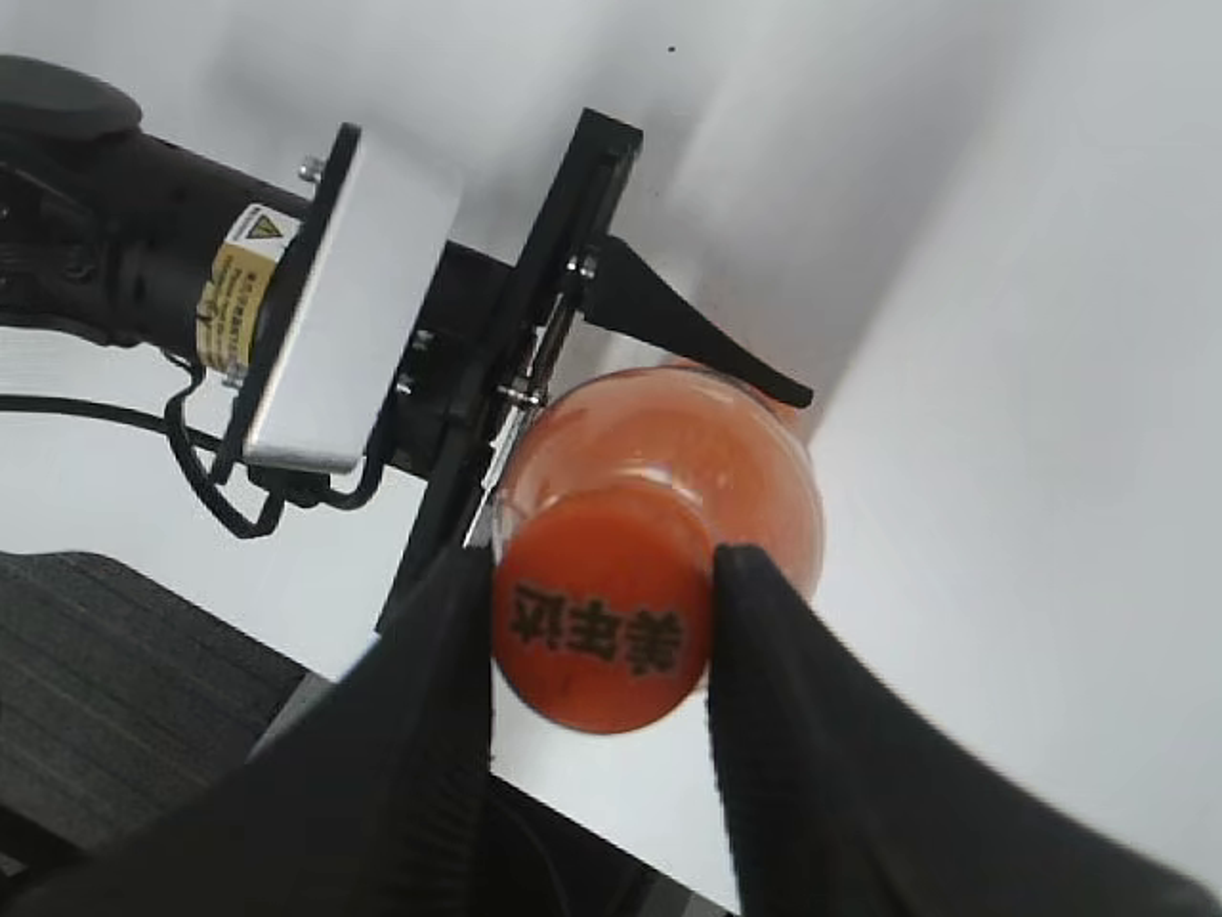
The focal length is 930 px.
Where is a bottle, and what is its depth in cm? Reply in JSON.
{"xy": [613, 574], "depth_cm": 11.2}
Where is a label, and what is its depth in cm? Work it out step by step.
Position in the image: (260, 234)
Edges: (211, 368), (269, 208)
Size in pixels = √((269 − 211)² + (368 − 208)²) = 170 px
Actual size ≈ 4.7 cm
Distance from the camera = focal length × actual size / size in pixels = 930 × 4.7 / 170 = 25.7 cm
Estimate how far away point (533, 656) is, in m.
0.115
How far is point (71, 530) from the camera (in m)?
0.408
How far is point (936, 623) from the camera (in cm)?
33.7
